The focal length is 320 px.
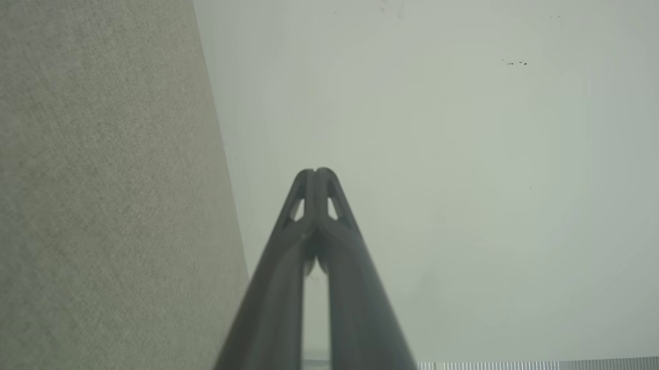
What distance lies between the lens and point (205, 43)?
1.737ft

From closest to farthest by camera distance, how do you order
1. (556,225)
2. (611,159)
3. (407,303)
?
(611,159), (556,225), (407,303)

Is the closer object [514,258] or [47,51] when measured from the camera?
[47,51]

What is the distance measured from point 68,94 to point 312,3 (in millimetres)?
428

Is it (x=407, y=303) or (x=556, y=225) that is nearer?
(x=556, y=225)

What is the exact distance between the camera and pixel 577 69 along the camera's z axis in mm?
567

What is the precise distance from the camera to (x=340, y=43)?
53.5 cm

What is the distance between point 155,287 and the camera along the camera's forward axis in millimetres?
255

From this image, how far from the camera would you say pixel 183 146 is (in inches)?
11.62

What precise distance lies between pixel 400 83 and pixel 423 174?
0.23 m

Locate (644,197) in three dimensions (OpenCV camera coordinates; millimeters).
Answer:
(732, 32, 721)

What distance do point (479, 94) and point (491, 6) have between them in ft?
0.52

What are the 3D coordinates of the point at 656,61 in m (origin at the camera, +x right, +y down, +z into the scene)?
(0.611, -0.228, 0.552)

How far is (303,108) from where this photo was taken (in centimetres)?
61.2

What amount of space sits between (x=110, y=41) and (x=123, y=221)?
118mm

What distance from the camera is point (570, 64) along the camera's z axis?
56.2 centimetres

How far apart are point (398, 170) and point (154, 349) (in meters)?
0.56

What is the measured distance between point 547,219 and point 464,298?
30.8 centimetres

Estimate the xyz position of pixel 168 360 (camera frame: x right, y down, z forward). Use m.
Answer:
(-0.138, 0.151, 0.280)

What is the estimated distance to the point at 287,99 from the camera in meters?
0.60

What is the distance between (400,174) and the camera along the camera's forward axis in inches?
28.30

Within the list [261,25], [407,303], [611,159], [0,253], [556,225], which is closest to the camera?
[0,253]

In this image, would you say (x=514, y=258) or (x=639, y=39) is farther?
(x=514, y=258)
